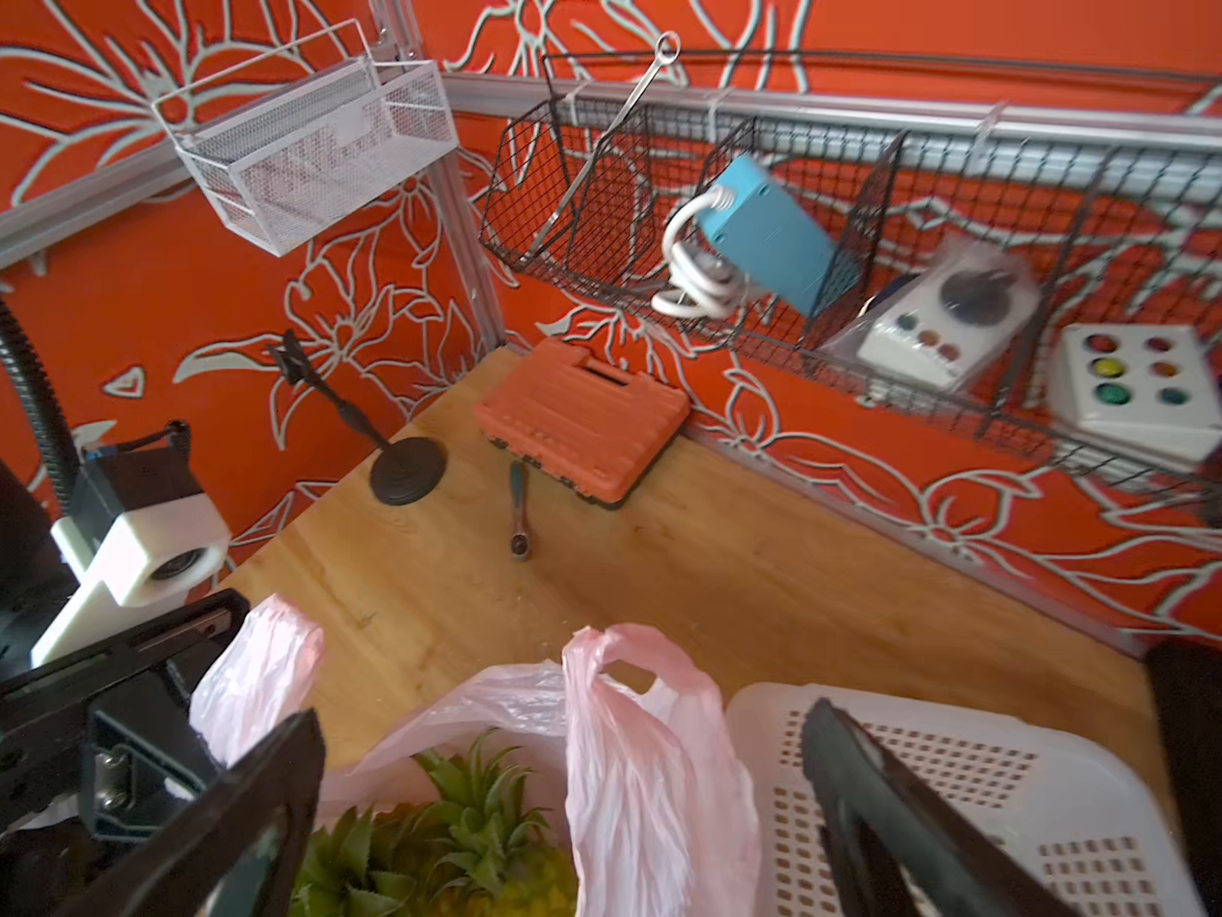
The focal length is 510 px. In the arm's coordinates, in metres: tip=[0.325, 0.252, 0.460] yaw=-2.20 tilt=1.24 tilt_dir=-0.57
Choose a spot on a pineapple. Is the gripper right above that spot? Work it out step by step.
Pineapple: pixel (518, 880)
Spot straight below the gripper: (628, 854)
Error right in the image ~ -0.095 m
Error up in the image ~ 0.018 m, ignoring height (the point only appears below the landing spot because of the viewpoint)
Image right, in the arm's axes = (cos(yaw), sin(yaw)) = (cos(-2.20), sin(-2.20)) = (-0.589, -0.808)
Image up, in the arm's axes = (-sin(yaw), cos(yaw)) = (0.808, -0.589)
Move = error right * image right + error up * image up = -0.095 * (-0.589, -0.808) + 0.018 * (0.808, -0.589) = (0.070, 0.066) m
Goal = tip + move = (0.325, 0.252) + (0.070, 0.066) = (0.395, 0.318) m
Length of the move = sqrt(0.070**2 + 0.066**2) = 0.096 m
Lined up (within 0.02 m)? 0.096 >= 0.02, so no
